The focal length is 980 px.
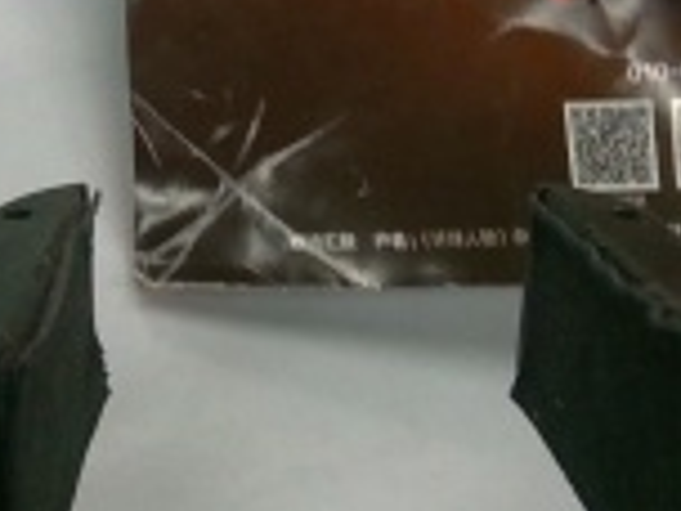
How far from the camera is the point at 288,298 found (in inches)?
6.90

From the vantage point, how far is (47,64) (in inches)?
6.94

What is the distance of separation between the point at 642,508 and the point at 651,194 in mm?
103

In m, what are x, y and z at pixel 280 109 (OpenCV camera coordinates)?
(-0.011, -0.026, 0.172)

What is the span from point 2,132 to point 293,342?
2.47 inches

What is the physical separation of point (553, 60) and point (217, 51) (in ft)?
0.195

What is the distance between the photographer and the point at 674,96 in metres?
0.175

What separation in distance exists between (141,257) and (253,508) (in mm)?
45

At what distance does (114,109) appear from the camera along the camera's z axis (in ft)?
0.584

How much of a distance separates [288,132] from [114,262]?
0.038 meters

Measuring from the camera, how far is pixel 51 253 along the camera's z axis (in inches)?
3.37

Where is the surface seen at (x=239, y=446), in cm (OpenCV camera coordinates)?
(-1.6, 3.0, 15.6)

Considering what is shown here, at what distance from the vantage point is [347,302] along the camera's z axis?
181mm

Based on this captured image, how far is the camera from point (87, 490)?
0.461 feet

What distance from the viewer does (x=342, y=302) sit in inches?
7.11

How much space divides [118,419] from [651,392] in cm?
8.9

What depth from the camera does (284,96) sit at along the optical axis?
0.172 metres

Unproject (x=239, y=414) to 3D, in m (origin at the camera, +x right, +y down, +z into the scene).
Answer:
(-0.017, 0.026, 0.158)
